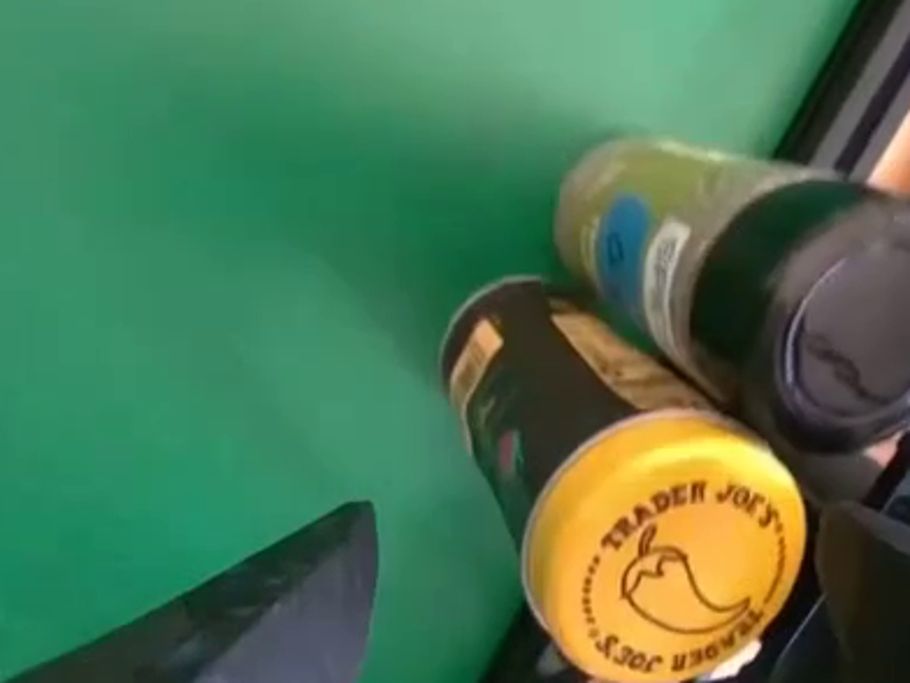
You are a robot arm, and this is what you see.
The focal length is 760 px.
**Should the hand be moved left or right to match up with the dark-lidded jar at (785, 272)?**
right

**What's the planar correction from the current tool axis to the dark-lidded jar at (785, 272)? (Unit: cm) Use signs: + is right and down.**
[2.8, -3.5]

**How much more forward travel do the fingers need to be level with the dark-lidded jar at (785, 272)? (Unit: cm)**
2.2

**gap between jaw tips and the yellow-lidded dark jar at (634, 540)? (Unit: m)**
0.005

